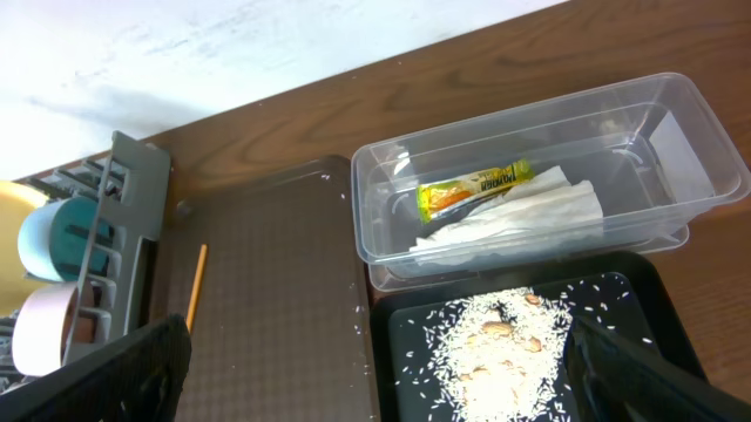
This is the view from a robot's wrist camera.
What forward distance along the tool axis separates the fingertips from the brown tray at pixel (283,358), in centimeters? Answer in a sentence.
Along where the gripper points, the separation between its tips and the brown tray at pixel (283,358) is 25.5 centimeters.
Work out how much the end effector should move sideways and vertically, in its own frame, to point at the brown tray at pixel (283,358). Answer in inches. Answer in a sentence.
To center the brown tray at pixel (283,358) on the tool axis, the gripper moves 4.1 inches left and 10.5 inches down.
